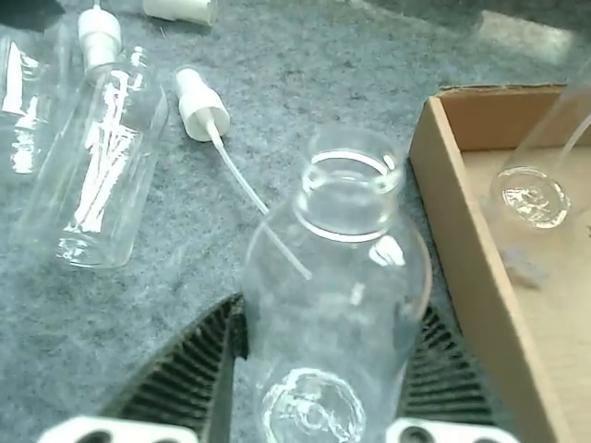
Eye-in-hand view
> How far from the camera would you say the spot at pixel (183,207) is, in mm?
Its depth is about 200 mm.
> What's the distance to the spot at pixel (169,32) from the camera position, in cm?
Maybe 26.1 cm.
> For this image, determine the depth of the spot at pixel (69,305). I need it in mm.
Depth: 174 mm.
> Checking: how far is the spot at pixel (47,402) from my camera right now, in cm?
That's 15.5 cm.
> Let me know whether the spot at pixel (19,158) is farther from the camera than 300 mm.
nope
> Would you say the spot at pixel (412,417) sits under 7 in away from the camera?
yep
